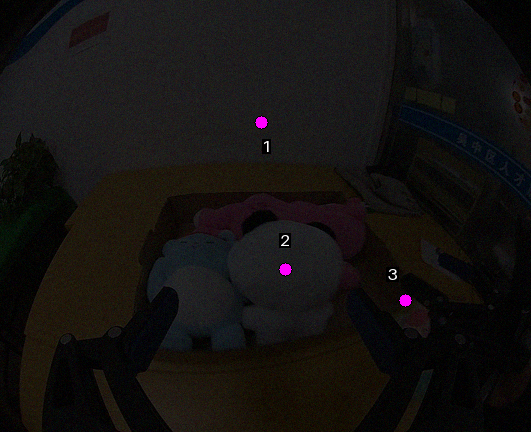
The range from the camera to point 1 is 773 millimeters.
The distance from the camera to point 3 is 267 millimeters.
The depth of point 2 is 234 millimeters.
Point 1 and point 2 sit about 730 millimeters from each other.
